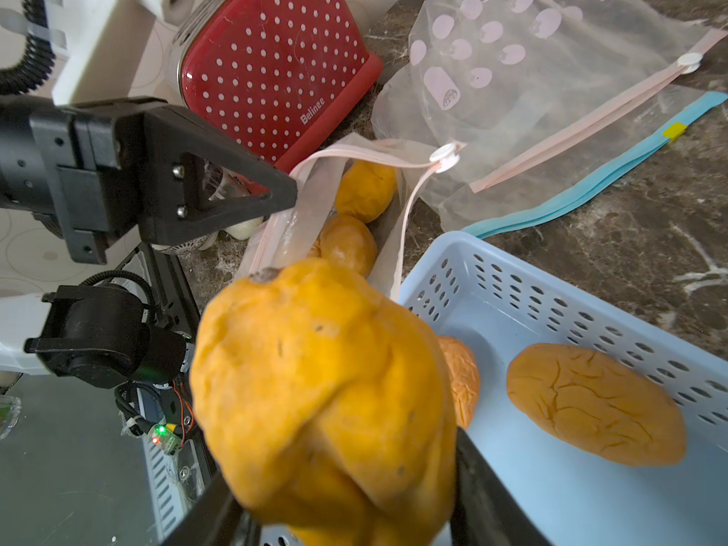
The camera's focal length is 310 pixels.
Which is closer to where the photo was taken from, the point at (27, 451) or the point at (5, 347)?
The point at (5, 347), it seems.

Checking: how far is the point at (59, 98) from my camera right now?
13.0 cm, roughly.

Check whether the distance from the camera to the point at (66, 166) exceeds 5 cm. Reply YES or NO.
YES

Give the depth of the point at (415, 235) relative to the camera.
I'd say 34.5 cm.

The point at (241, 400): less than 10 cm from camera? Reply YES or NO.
YES

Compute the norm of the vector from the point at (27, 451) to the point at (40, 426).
Estimated: 3.3 cm.

